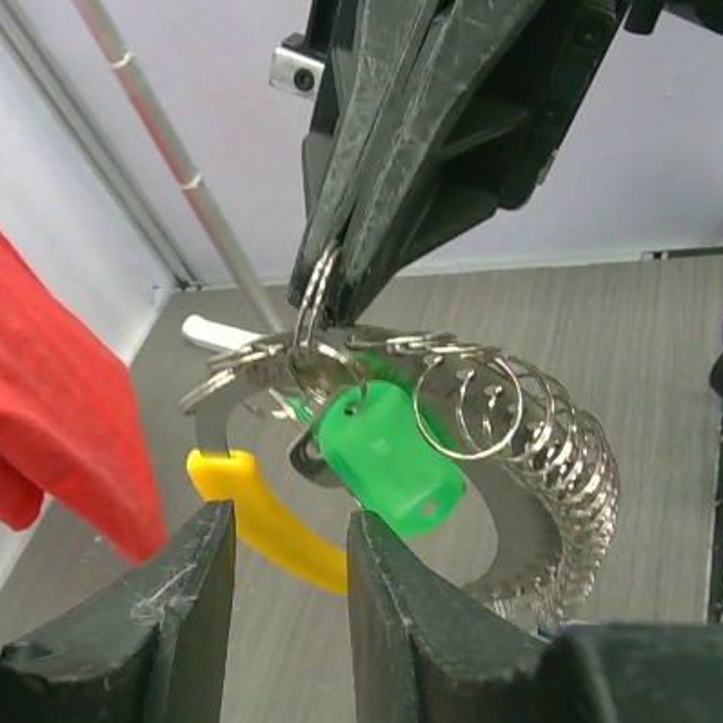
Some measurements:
* **lateral gap to the green tag at (373, 444):** Right by 2 centimeters.
* **TCP to the green tag at (373, 444) along tool axis:** 1 centimeter.
